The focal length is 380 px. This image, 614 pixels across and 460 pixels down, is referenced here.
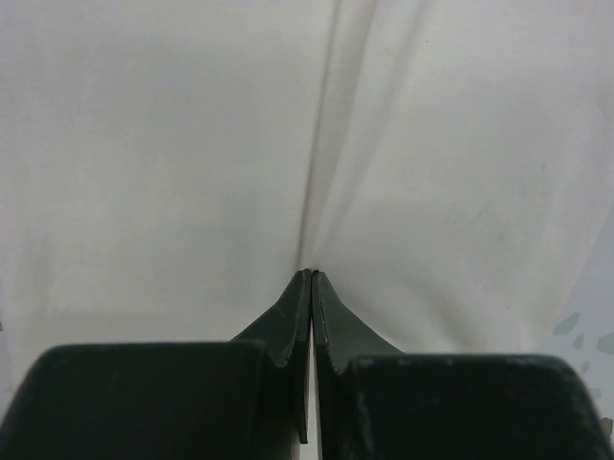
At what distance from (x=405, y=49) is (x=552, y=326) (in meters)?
0.15

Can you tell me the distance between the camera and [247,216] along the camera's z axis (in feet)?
0.51

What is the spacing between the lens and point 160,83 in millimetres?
135

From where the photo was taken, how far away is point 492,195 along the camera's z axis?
6.18 inches

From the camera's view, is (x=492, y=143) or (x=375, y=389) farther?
(x=492, y=143)

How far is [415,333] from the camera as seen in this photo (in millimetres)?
178

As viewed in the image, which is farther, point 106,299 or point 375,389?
point 106,299

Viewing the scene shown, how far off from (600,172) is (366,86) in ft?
0.34

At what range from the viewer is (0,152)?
0.14m

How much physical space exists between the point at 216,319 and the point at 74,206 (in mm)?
75

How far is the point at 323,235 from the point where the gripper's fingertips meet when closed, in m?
0.02

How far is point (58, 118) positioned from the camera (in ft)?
0.45

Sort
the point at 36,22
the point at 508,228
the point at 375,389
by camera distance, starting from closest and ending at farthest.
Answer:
the point at 375,389
the point at 36,22
the point at 508,228

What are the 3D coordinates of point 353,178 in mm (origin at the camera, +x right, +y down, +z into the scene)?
(16, -23, 151)

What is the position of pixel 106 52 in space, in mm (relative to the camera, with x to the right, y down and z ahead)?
(-73, -65, 131)

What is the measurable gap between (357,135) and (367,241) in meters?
0.04

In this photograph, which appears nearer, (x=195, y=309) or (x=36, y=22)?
(x=36, y=22)

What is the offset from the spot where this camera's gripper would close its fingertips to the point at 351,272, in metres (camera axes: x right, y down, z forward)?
(0.017, -0.002, 0.015)

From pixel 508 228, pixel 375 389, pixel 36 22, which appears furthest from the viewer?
pixel 508 228

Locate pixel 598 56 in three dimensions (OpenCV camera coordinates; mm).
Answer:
(106, -67, 139)

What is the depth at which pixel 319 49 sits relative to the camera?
0.13 metres

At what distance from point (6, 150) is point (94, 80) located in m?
0.04

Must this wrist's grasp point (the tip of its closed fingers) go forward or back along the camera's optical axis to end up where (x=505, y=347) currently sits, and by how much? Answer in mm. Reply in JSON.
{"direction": "forward", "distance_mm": 32}

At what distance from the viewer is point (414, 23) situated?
0.13 meters

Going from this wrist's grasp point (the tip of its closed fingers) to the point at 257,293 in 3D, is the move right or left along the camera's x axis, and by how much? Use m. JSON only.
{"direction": "left", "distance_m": 0.024}

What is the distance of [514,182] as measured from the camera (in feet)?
0.51

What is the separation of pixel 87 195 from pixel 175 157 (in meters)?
0.04
